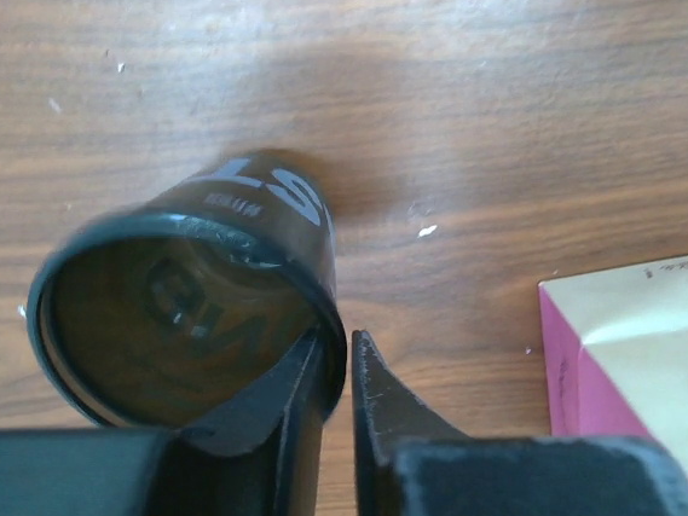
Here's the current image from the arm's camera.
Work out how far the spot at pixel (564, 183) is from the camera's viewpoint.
208 mm
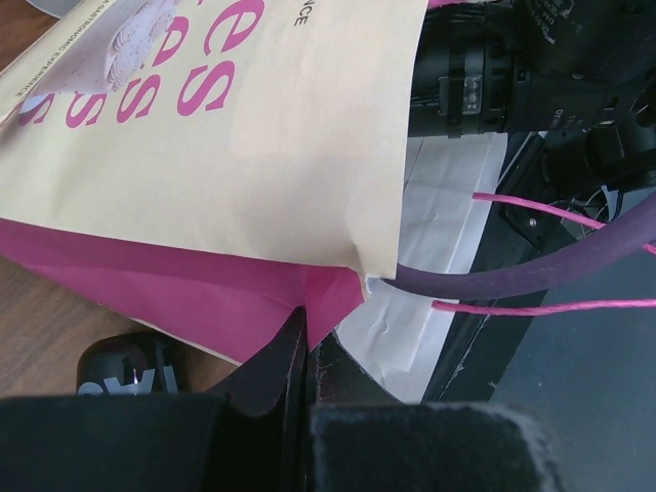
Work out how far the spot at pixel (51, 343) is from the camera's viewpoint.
287 mm
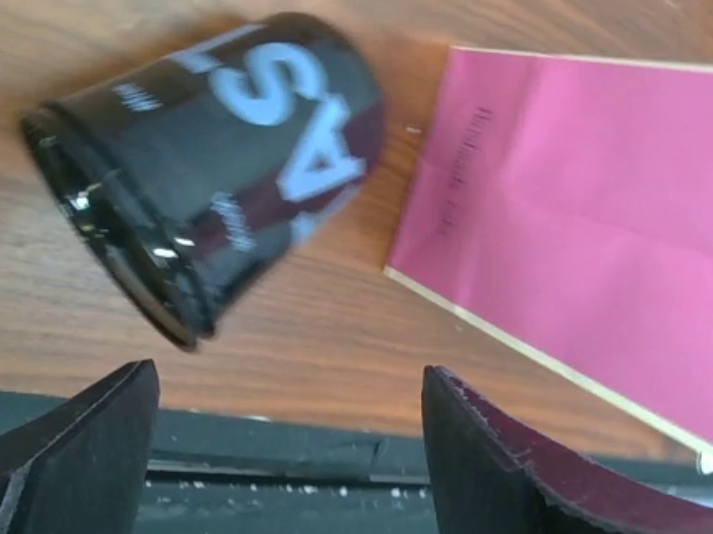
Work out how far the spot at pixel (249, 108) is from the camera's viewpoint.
179 mm
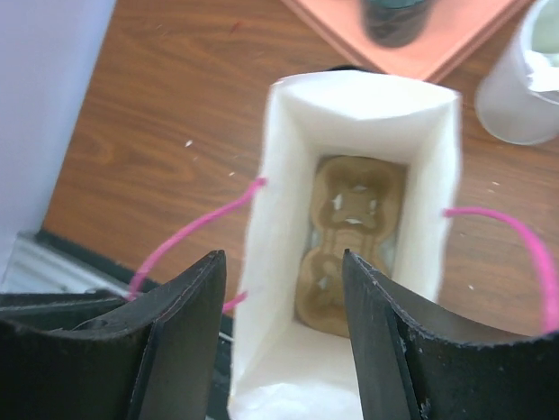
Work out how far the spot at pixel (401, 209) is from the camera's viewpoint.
413 mm
